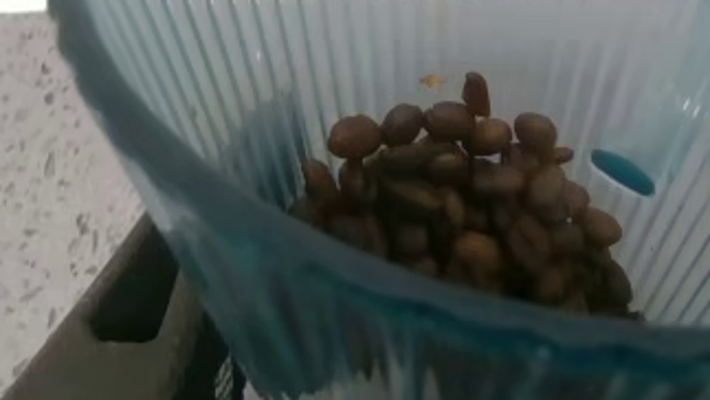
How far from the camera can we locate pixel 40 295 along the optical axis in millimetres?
184

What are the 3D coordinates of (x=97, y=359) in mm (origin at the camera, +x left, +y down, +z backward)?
(26, 16, -79)

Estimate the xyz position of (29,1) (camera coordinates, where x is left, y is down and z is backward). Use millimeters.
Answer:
(103, -64, -240)

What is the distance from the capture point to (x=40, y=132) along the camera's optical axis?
0.212m

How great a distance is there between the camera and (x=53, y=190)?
7.90 inches

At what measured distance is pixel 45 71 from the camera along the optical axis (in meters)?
0.225

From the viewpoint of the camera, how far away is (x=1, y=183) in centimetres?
20.2

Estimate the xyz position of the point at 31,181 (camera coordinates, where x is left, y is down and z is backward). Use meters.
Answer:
(0.085, -0.005, -0.203)

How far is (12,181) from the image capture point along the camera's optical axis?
7.98 inches

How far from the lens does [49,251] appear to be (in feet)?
0.626

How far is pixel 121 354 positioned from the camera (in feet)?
0.260

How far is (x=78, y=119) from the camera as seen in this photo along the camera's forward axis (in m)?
0.214
